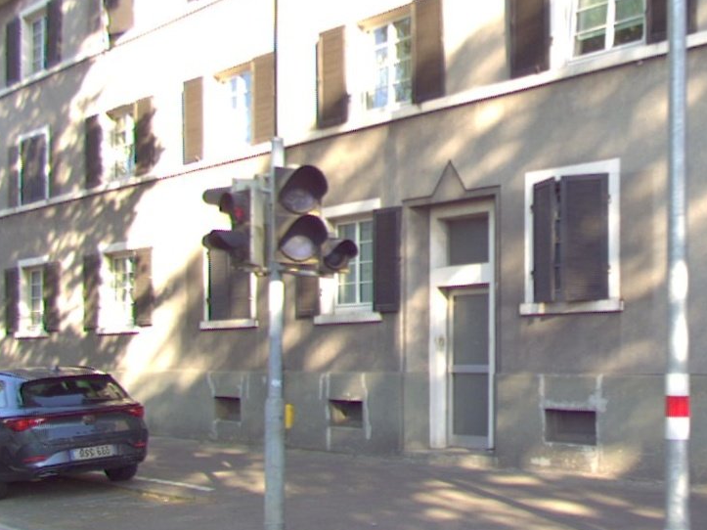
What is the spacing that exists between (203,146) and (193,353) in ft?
11.6

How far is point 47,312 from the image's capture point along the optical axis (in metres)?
22.4

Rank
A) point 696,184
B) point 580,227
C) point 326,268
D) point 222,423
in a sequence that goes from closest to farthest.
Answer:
point 326,268
point 696,184
point 580,227
point 222,423

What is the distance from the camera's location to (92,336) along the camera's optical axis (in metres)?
20.9

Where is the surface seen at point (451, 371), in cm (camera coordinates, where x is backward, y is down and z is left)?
(-1358, 144, -138)

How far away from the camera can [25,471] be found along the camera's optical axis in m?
11.1

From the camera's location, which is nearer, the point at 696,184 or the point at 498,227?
the point at 696,184

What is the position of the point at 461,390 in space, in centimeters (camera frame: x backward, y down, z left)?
(-1344, 169, -151)

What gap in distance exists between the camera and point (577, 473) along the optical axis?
436 inches

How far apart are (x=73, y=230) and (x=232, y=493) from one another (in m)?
11.8

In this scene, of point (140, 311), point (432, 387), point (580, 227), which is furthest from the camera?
point (140, 311)

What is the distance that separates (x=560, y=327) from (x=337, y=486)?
3.23 meters

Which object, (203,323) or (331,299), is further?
(203,323)

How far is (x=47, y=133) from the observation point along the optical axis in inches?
907

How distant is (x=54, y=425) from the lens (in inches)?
447

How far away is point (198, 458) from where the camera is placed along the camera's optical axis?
1551 cm

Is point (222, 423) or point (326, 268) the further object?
point (222, 423)

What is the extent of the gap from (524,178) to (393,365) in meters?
3.32

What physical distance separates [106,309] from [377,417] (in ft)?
28.5

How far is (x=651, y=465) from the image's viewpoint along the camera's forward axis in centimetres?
1030

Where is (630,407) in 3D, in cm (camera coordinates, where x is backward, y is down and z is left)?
(-1059, 154, -311)

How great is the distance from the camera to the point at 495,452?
40.3 feet

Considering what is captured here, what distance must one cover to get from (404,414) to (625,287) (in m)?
4.04
